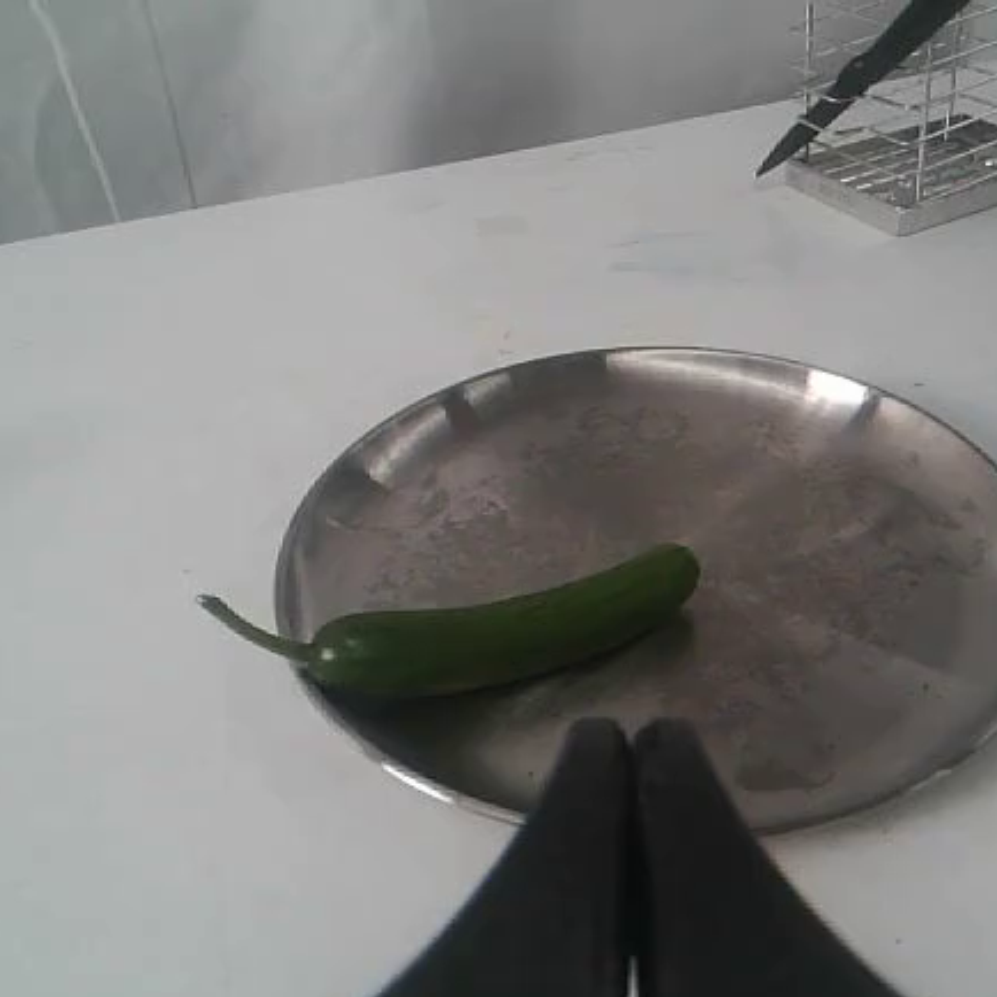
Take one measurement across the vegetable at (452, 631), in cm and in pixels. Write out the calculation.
True size ≈ 12.6 cm
Edges: (273, 652), (682, 606)
Apparent size = √((682 - 273)² + (652 - 606)²) = 412 px
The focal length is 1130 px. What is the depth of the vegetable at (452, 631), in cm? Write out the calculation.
Depth = focal length × true size / apparent size = 1130 × 12.6 / 412 = 34.6 cm
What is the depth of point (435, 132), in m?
0.79
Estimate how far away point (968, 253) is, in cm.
61.7
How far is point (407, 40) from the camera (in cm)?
75.0
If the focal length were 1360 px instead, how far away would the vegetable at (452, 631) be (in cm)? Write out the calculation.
Depth = focal length × true size / apparent size = 1360 × 12.6 / 412 = 41.6 cm
